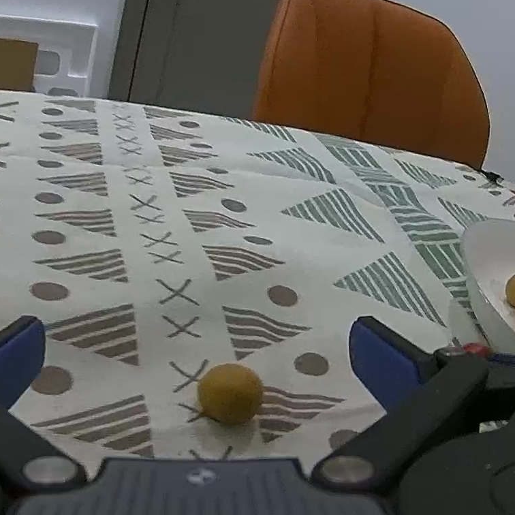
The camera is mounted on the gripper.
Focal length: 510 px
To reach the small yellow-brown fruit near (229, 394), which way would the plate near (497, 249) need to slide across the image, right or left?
left
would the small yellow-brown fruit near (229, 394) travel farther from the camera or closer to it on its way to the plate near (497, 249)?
farther
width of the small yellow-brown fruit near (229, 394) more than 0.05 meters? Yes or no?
no
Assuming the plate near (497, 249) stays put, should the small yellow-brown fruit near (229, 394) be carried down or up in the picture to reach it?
up
